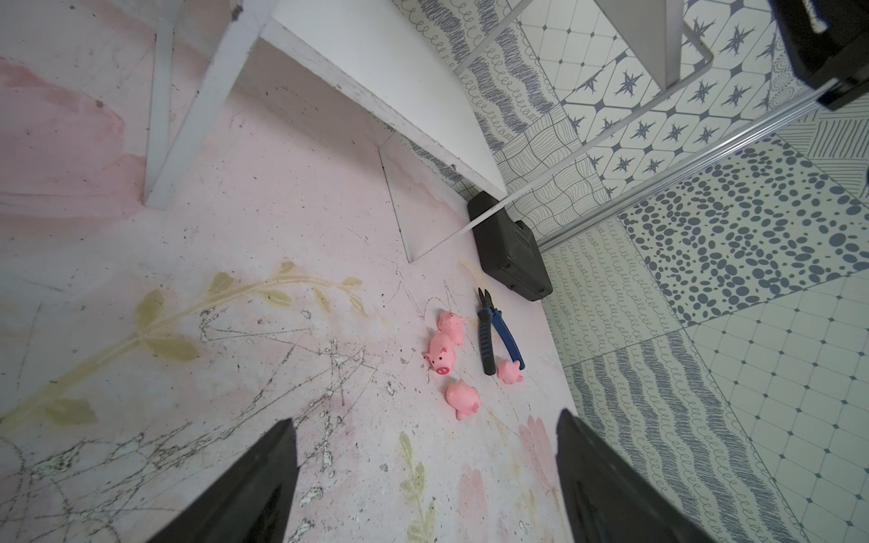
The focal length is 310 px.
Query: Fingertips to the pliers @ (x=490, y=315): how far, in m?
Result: 0.435 m.
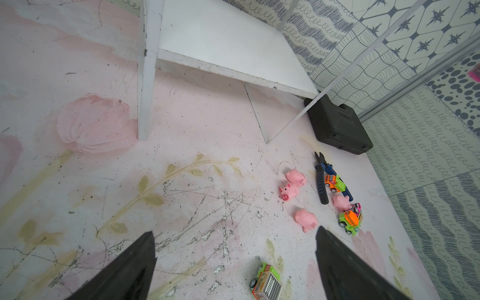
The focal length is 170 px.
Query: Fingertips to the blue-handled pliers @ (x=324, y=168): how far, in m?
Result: 0.441 m.
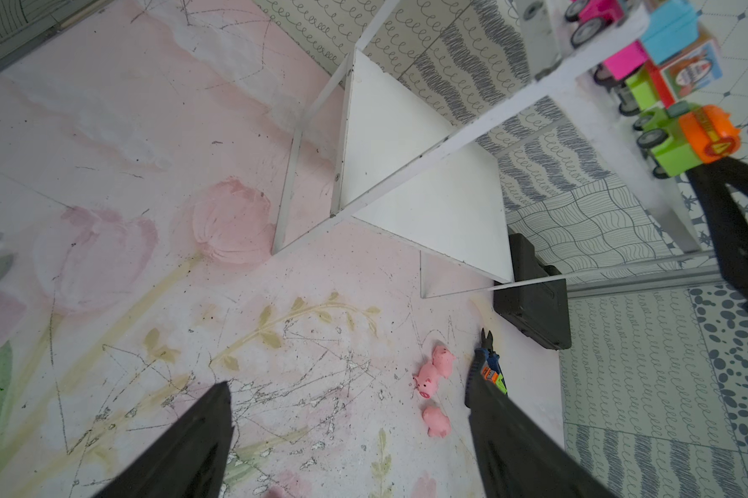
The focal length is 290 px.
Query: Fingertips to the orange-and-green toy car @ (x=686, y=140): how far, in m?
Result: 0.235 m.
